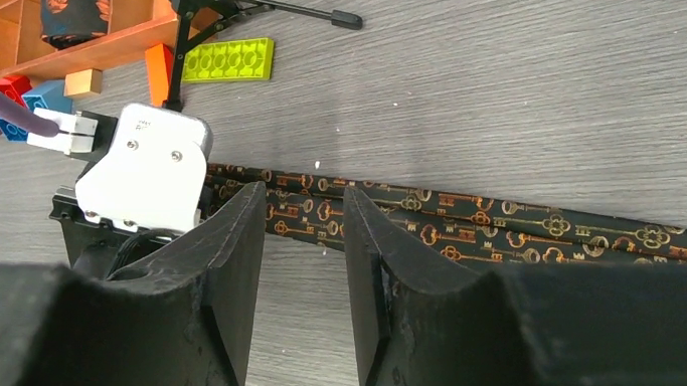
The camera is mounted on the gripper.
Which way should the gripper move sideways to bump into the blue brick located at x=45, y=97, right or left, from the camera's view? left
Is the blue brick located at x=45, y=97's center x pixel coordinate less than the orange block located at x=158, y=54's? yes
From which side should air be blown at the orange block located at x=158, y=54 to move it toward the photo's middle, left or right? left
